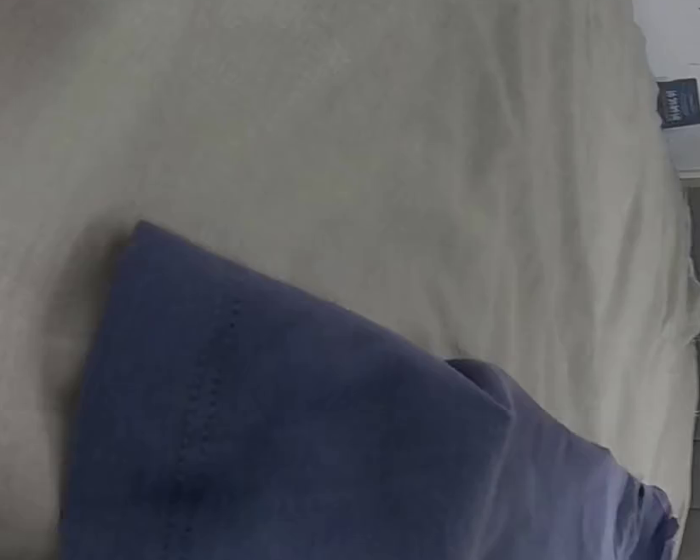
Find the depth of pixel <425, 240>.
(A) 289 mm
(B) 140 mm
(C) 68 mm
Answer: (B) 140 mm
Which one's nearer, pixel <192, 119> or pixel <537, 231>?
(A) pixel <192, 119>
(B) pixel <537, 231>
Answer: (A) pixel <192, 119>
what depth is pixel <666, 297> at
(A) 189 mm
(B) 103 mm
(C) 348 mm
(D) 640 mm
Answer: (D) 640 mm
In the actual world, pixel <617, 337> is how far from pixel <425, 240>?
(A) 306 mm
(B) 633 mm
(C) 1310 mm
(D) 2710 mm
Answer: (A) 306 mm
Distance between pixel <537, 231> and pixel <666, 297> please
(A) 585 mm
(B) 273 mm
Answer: (A) 585 mm
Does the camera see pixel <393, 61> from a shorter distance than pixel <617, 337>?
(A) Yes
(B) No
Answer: (A) Yes
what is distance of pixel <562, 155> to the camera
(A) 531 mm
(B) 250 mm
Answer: (B) 250 mm
